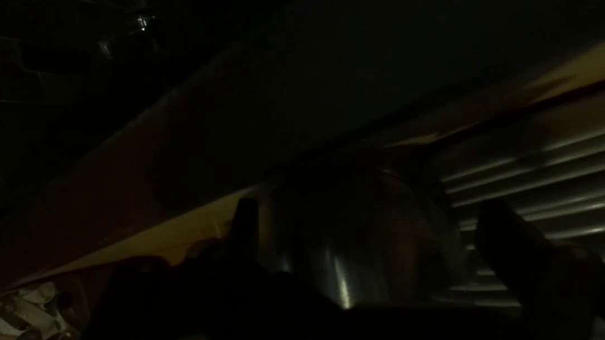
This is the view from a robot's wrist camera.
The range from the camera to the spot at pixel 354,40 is 9 cm.
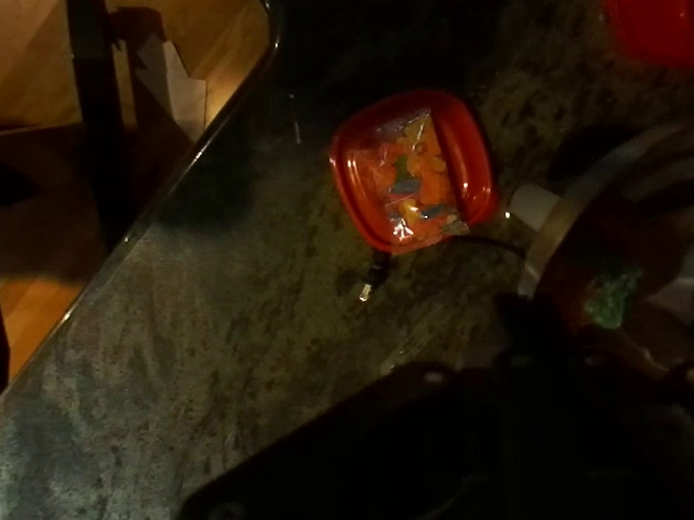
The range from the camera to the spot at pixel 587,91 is 63 cm.
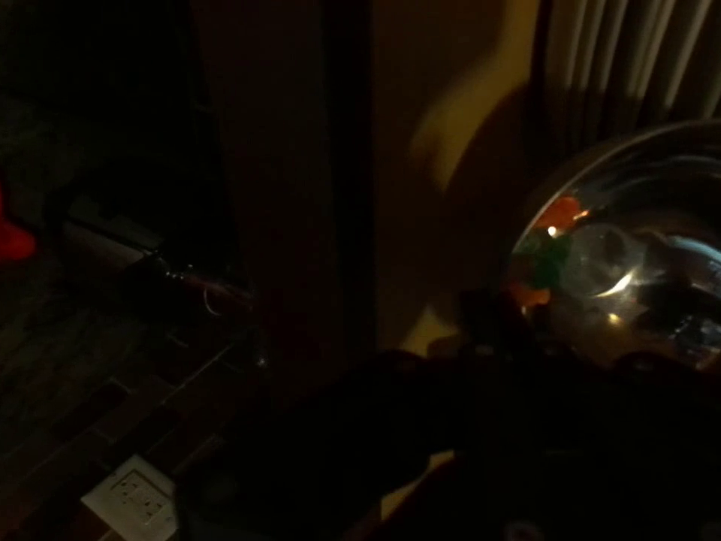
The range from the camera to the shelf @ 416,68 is 16 cm.
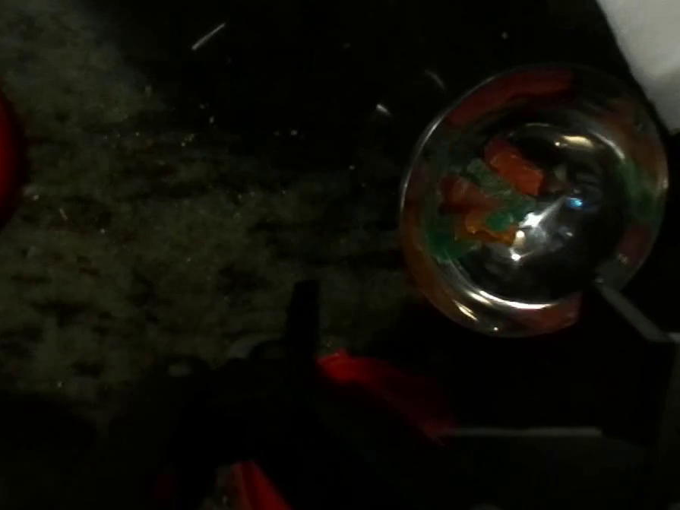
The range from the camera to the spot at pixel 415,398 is 32 cm.
